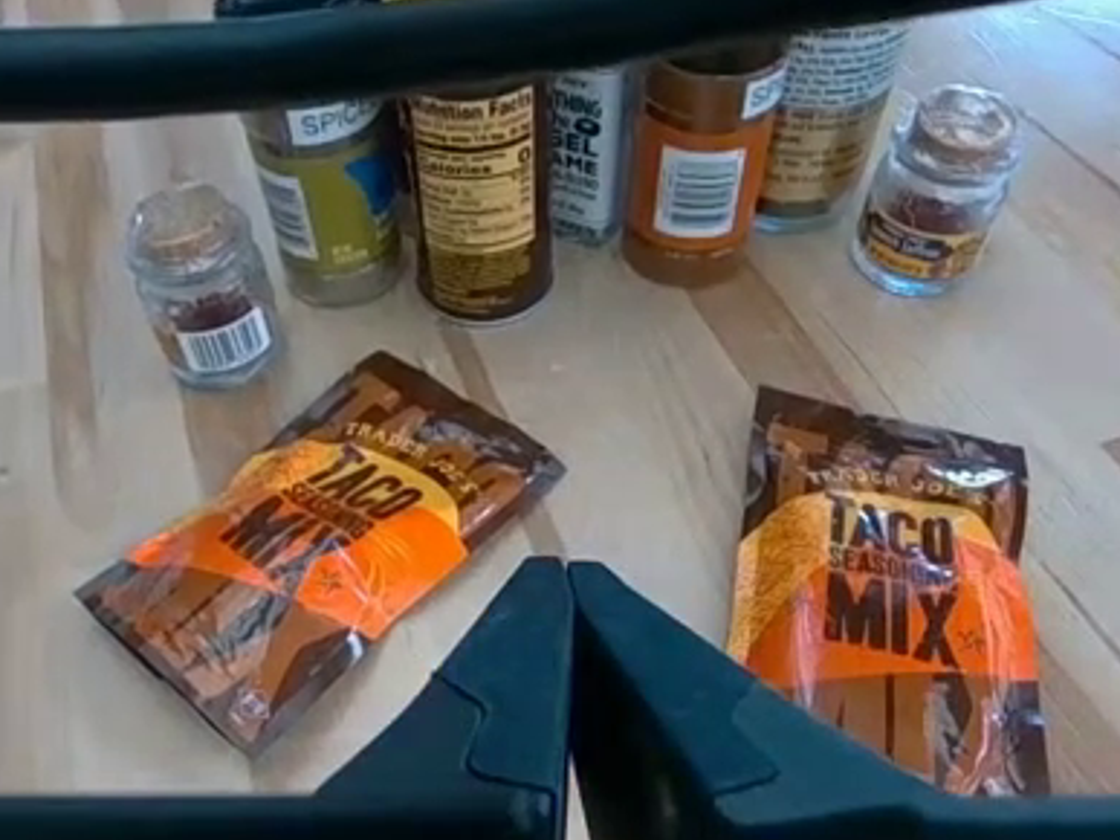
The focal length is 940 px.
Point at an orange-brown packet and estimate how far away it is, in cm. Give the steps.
Location: (881, 612)
Endpoints: (735, 575), (1028, 610)
Apparent size = sqrt((1028 - 735)^2 + (610 - 575)^2) = 295 px
Physical size: about 7.5 cm
Depth = focal length * physical size / apparent size = 940 * 7.5 / 295 = 23.9 cm
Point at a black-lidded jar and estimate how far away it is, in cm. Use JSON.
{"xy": [322, 146], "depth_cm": 28.3}
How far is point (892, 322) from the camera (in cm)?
31.8
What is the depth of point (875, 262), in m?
0.33
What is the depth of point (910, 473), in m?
0.27
